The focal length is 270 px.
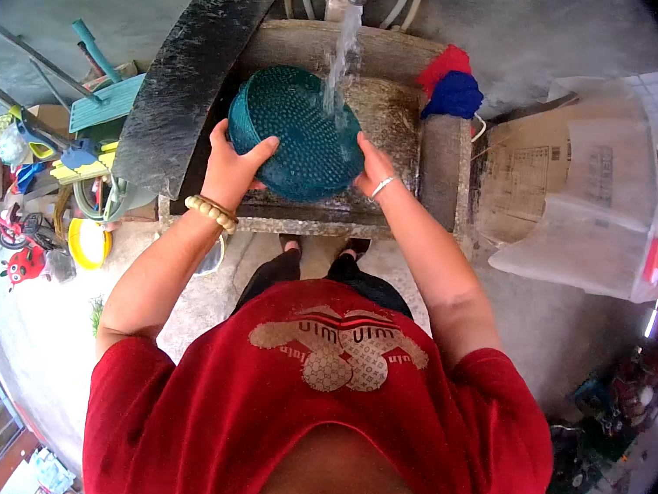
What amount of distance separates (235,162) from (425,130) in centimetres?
53.8

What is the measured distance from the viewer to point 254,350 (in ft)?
0.696

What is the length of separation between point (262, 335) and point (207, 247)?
13.1 cm

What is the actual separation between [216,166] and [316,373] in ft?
0.810

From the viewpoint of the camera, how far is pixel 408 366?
212 millimetres

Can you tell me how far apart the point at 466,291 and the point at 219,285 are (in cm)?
118.1

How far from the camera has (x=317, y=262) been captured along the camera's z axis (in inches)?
49.27

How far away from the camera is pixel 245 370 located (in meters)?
0.189

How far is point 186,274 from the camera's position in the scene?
11.29 inches

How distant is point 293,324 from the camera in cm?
25.4

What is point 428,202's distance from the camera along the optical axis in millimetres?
639

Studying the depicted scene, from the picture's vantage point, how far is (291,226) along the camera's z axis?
1.578ft

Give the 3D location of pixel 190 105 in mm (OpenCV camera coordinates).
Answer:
(-258, -269, 405)

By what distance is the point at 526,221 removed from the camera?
2.836 ft

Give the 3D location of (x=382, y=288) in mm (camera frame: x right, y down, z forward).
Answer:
(263, 203, 1287)

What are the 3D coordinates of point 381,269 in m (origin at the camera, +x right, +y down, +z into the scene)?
(0.250, 0.109, 1.266)
